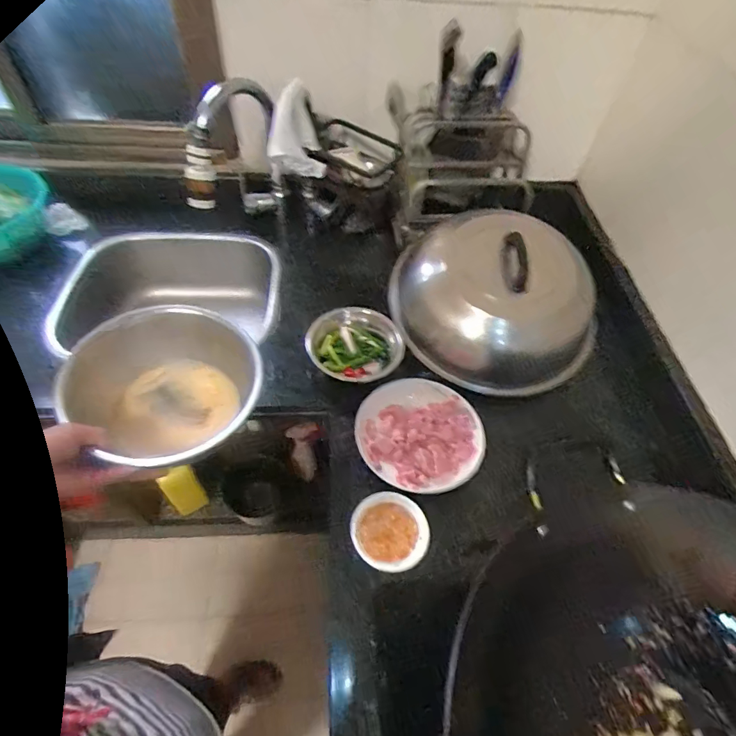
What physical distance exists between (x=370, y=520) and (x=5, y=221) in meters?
0.837

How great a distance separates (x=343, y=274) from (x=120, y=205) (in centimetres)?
52.3

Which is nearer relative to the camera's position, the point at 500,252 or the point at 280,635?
the point at 500,252

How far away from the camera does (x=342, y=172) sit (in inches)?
32.41

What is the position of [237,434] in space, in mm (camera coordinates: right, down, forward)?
(-371, 190, 1276)

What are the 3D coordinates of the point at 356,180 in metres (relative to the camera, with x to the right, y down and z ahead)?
(-0.022, -0.342, 0.818)

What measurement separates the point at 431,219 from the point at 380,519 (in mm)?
642

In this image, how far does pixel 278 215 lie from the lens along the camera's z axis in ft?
3.328

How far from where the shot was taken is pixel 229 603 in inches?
50.69

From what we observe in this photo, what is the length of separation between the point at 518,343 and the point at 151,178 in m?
0.859

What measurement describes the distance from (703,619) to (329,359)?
577mm

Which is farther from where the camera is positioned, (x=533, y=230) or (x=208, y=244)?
(x=208, y=244)

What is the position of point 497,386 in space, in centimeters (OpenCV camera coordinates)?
(21.6, 3.0, 74.7)

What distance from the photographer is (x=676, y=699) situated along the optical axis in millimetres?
445

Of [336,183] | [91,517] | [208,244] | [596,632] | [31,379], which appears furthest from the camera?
[91,517]

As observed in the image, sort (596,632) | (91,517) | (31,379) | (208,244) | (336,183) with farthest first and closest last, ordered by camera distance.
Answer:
(91,517) > (208,244) > (336,183) > (31,379) > (596,632)

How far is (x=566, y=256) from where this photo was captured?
2.430 feet

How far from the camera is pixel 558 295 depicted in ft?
2.399

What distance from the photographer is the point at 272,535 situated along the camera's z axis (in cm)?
137.2

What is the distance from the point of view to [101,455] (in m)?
0.466

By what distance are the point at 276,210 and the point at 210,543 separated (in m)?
0.991

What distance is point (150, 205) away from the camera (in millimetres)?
1026

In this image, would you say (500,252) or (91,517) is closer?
(500,252)
